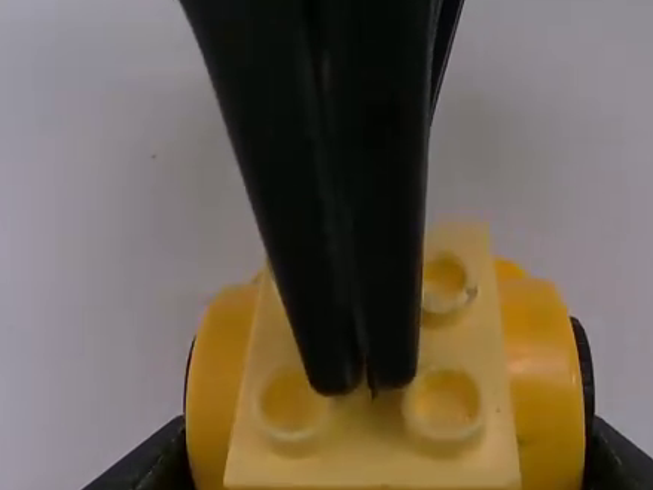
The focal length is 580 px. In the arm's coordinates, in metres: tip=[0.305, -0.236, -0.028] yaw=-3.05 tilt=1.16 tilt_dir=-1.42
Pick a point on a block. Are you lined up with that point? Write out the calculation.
Block: at (432, 446)
Where the gripper would land if it went straight down: (380, 450)
Error right in the picture ~ 0.010 m
Error up in the picture ~ -0.013 m
Picture right, in the arm's axes = (cos(yaw), sin(yaw)) = (cos(-3.05), sin(-3.05)) = (-0.996, -0.091)
Picture up, in the arm's axes = (-sin(yaw), cos(yaw)) = (0.091, -0.996)
Move = error right * picture right + error up * picture up = 0.010 * (-0.996, -0.091) + (-0.013) * (0.091, -0.996) = (-0.011, 0.012) m
New position = tip + move = (0.305, -0.236) + (-0.011, 0.012) = (0.294, -0.224) m
Distance to move = sqrt((-0.011)**2 + 0.012**2) = 0.016 m
Lined up (within 0.02 m)? 0.016 < 0.02, so yes
